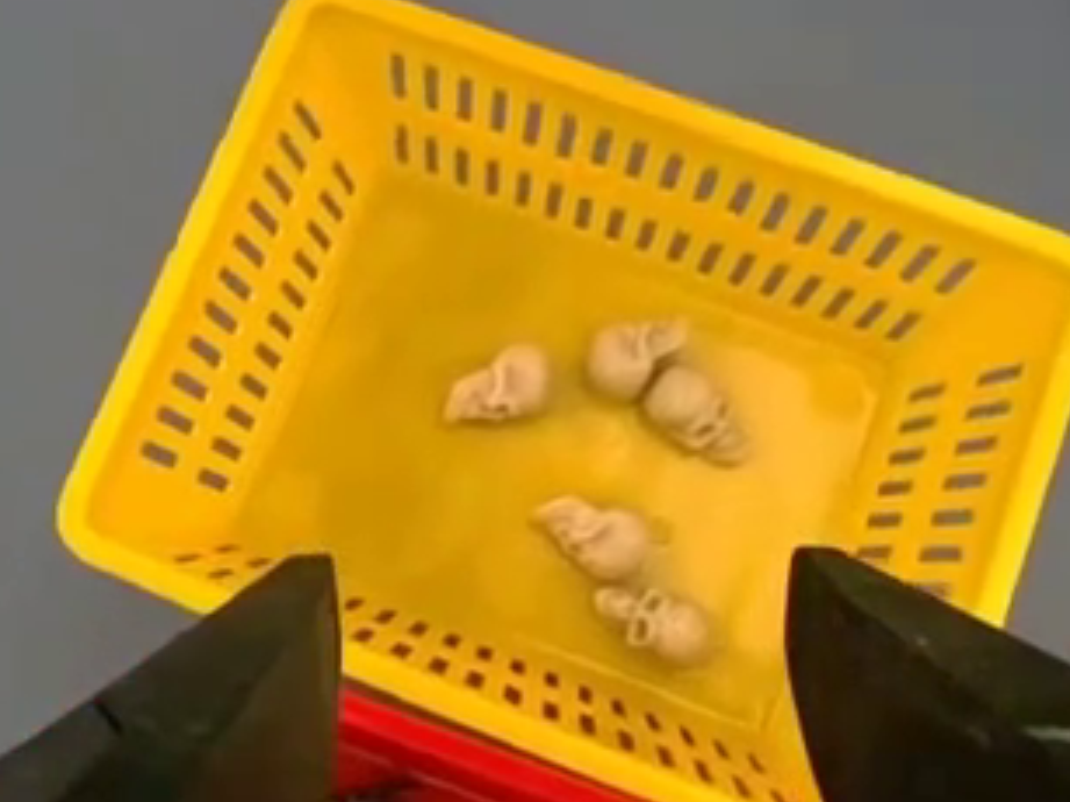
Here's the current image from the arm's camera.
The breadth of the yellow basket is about 15.0 cm.
